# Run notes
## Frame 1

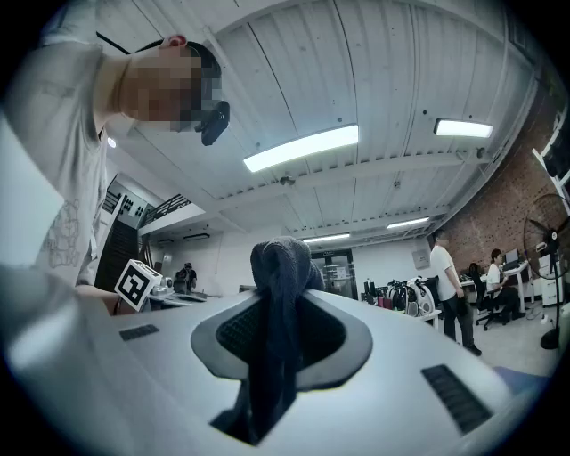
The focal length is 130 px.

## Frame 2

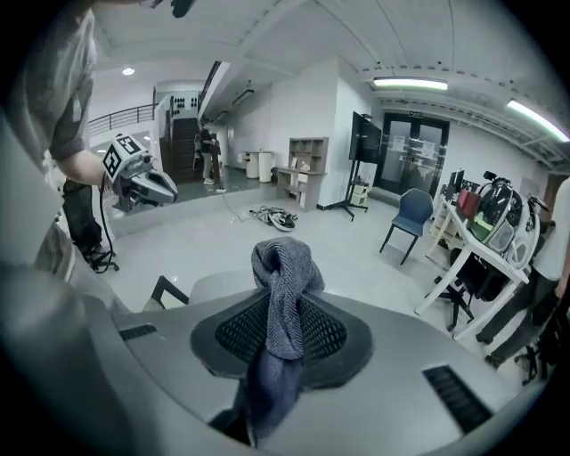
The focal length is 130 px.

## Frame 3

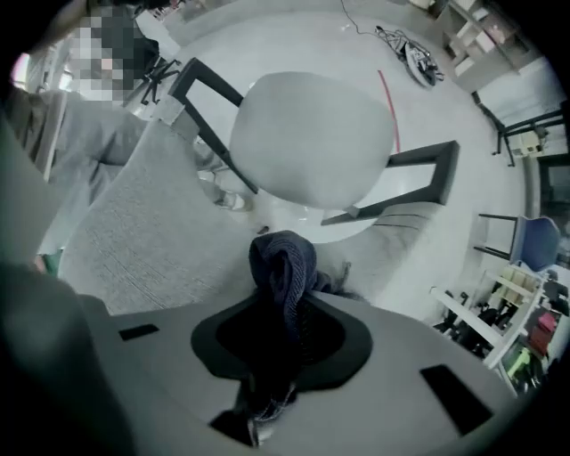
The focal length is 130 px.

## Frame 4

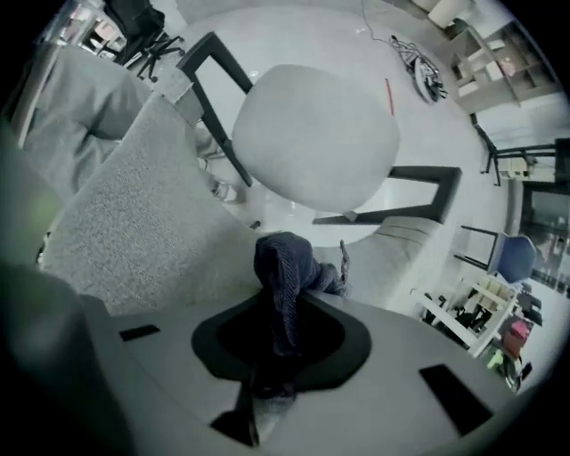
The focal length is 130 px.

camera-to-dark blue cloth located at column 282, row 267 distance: 0.09 meters
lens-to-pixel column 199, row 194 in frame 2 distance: 2.13 meters
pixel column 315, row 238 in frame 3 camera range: 0.80 meters
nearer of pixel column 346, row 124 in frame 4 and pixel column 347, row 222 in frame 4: Pixel column 346, row 124 in frame 4
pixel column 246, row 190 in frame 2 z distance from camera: 2.48 meters
